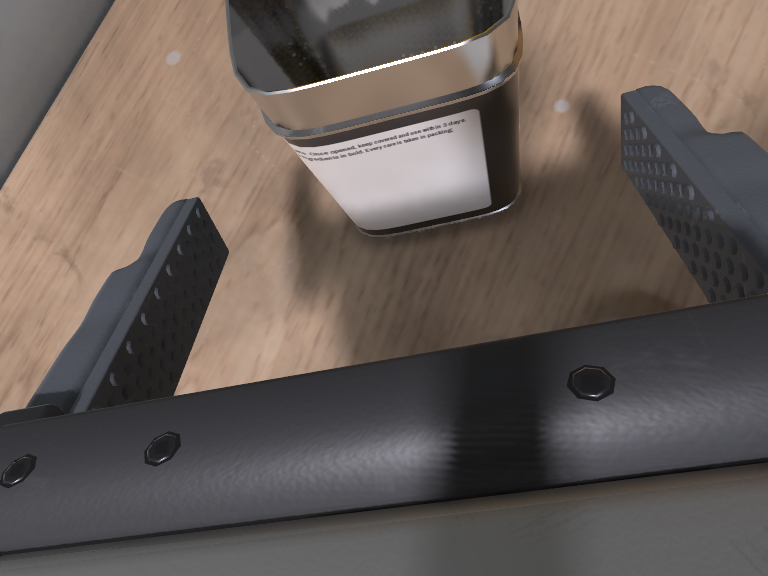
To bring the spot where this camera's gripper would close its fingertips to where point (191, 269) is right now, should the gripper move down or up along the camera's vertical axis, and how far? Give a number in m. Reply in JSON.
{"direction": "down", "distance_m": 0.024}

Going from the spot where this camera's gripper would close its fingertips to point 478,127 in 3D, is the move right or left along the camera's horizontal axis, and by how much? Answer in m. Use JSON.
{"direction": "right", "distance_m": 0.023}

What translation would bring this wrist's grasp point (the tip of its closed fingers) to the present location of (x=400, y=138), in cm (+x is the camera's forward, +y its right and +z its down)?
(1.4, 0.0, -1.5)

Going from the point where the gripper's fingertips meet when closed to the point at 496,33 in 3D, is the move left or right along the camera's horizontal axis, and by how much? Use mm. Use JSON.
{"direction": "right", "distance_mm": 21}

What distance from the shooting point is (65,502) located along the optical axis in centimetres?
6.6

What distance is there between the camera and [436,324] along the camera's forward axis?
23.0 centimetres

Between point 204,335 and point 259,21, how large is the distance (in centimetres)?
14.0

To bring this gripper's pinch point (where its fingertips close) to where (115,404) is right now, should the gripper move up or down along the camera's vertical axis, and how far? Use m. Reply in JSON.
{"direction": "down", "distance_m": 0.051}

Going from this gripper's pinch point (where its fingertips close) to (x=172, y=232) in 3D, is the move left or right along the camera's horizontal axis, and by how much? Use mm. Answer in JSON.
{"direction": "left", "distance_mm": 59}

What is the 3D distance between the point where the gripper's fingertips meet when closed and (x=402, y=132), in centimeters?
2.0

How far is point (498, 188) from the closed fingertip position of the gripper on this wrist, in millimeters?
72

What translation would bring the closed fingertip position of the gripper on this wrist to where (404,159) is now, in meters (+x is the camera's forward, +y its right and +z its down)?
(0.027, 0.001, -0.012)

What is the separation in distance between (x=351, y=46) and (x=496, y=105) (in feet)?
0.323

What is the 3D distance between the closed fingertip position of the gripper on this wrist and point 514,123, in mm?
48

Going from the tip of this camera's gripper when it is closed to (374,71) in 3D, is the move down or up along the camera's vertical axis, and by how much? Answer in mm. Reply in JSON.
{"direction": "up", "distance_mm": 23}

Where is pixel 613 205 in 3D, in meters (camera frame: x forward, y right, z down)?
(0.225, 0.092, -0.033)

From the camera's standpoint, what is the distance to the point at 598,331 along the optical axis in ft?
0.208

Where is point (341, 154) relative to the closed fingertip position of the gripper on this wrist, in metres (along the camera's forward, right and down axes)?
(0.019, -0.018, -0.012)

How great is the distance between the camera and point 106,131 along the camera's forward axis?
11.62 inches

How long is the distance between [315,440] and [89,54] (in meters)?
0.328
